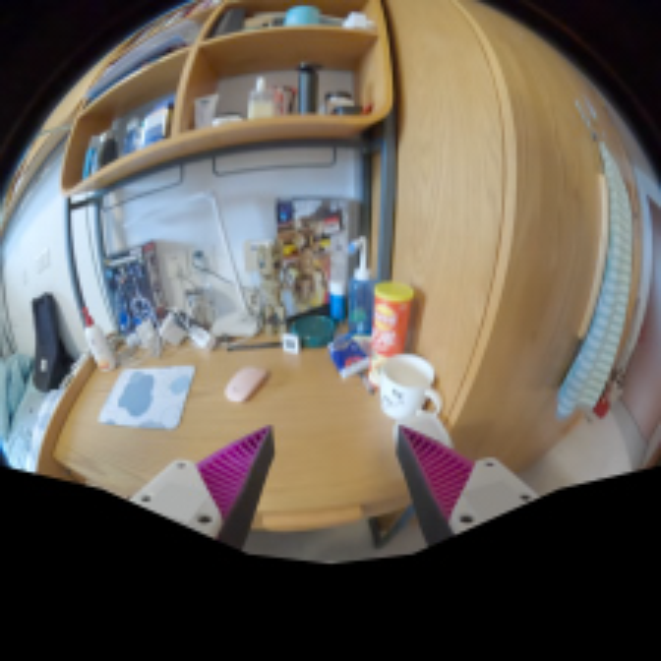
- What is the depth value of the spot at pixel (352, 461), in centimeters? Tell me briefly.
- Roughly 39 cm from the viewpoint.
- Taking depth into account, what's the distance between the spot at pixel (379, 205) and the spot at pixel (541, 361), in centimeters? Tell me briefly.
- Around 48 cm, point to point.
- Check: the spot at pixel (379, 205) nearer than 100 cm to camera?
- Yep
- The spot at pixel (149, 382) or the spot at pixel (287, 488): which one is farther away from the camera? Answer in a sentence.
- That would be the spot at pixel (149, 382).
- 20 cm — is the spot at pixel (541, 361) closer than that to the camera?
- Nope
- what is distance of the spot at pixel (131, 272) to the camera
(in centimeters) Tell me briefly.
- Looks like 61 cm.
